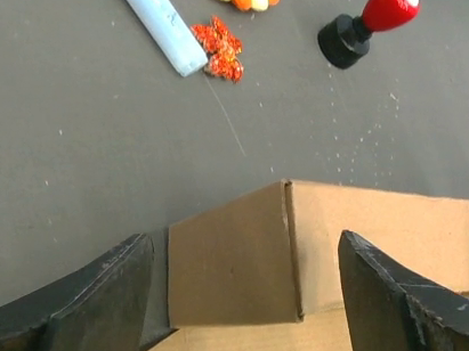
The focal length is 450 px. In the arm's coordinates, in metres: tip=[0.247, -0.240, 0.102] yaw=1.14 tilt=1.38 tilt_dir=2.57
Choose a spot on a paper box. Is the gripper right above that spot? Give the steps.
Paper box: at (253, 260)
Where the gripper would land: (139, 293)
Offset right in the image ≈ 0.016 m
Offset up in the image ≈ 0.002 m
Image right, in the arm's axes = (cos(yaw), sin(yaw)) = (cos(1.14), sin(1.14)) = (0.418, 0.909)
Image up, in the arm's axes = (-sin(yaw), cos(yaw)) = (-0.909, 0.418)
Move = offset right · image right + offset up · image up = 0.016 · (0.418, 0.909) + 0.002 · (-0.909, 0.418) = (0.005, 0.015) m
New position = tip + move = (0.247, -0.240) + (0.005, 0.015) = (0.252, -0.225) m
Distance to move = √(0.005² + 0.015²) = 0.016 m
Lined up (within 0.02 m)? 0.016 < 0.02, so yes
